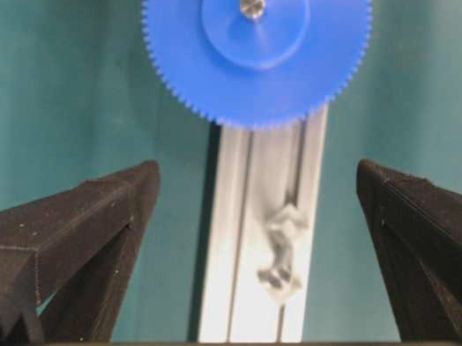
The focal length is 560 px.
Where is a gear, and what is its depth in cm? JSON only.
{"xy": [257, 85], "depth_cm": 28.0}
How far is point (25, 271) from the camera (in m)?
0.089
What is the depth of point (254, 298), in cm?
31.6
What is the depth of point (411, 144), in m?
0.329
